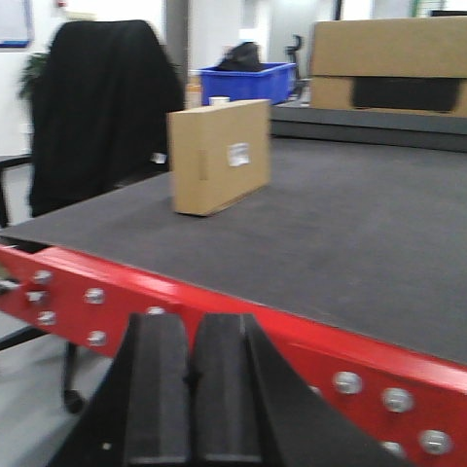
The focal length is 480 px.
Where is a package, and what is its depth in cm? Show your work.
Position in the image: (221, 156)
Edge pixels: (219, 104), (222, 209)
Apparent size = sqrt((222 - 219)**2 + (209 - 104)**2) = 105 px
Real size ~ 15.6 cm
Depth = focal length * real size / apparent size = 480 * 15.6 / 105 = 71.3 cm
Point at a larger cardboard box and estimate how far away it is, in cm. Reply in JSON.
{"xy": [404, 63], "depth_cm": 128.7}
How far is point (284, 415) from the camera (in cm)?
7.9
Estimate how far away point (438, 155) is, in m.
1.112
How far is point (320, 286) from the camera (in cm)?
50.3
